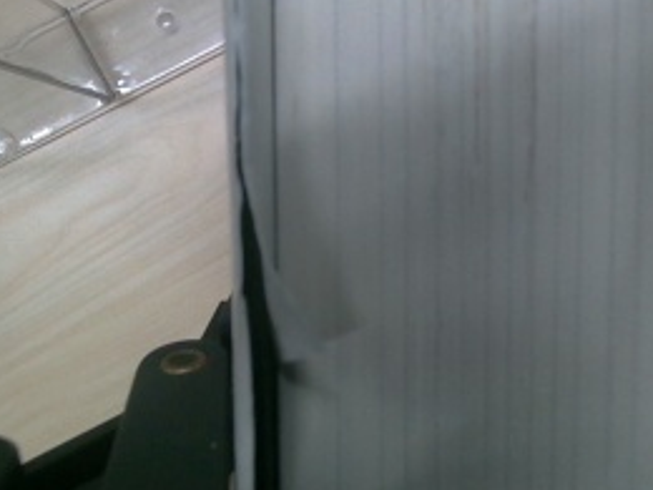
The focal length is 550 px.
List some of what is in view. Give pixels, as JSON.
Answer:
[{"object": "clear plastic stand", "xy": [13, 71]}]

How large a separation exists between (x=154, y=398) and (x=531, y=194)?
0.052m

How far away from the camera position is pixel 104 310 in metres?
0.286

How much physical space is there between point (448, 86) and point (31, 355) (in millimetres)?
290

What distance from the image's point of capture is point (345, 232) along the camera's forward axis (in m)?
0.066

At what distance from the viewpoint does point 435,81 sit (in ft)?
0.206

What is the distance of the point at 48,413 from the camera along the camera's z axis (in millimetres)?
295

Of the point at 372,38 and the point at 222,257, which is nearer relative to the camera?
the point at 372,38

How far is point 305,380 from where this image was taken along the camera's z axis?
68 mm

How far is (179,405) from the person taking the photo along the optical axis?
0.067m

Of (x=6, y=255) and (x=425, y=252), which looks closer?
(x=425, y=252)

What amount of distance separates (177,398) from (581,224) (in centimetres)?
5.3

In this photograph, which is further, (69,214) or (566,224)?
(69,214)

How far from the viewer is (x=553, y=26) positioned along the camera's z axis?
6.1cm

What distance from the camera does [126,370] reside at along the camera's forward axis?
29.2 cm

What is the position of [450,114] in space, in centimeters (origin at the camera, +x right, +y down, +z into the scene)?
(1.5, -1.5, 6.3)

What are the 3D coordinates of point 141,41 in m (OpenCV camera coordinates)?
(-0.088, -0.098, 0.264)

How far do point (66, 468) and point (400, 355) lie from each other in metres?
0.042
